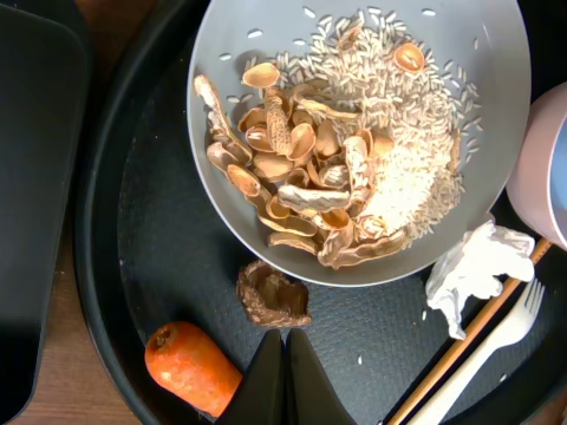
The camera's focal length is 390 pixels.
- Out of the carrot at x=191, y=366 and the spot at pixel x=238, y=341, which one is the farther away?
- The spot at pixel x=238, y=341, by depth.
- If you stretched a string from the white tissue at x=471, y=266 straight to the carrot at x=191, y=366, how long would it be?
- It's about 15.9 cm.
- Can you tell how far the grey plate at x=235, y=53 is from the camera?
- Estimated at 18.5 cm.
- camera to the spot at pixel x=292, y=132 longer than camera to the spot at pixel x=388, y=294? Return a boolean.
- false
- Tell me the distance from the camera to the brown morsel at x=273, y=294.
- The brown morsel at x=273, y=294 sits about 20.8 cm away.
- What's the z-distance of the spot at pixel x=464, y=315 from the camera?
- The depth is 26.8 cm.
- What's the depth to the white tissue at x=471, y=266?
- Somewhere near 21.3 cm.
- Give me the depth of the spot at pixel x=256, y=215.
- Looks like 20.0 cm.
